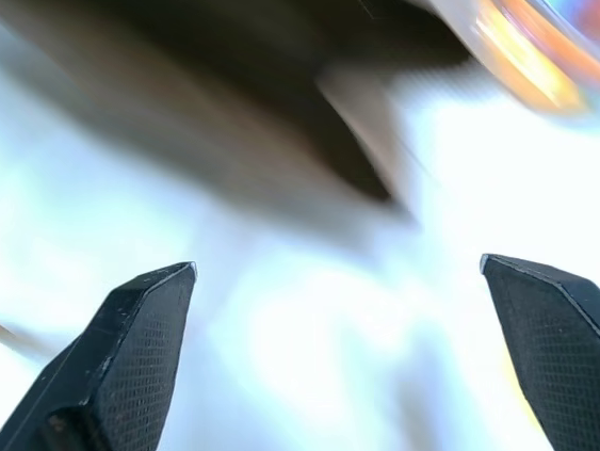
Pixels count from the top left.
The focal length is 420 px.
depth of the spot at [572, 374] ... 3 inches
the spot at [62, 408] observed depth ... 2 inches
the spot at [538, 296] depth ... 3 inches
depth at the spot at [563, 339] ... 3 inches
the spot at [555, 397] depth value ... 3 inches
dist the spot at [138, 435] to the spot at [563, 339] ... 3 inches
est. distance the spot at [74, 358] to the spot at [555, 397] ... 3 inches
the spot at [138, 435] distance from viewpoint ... 3 inches
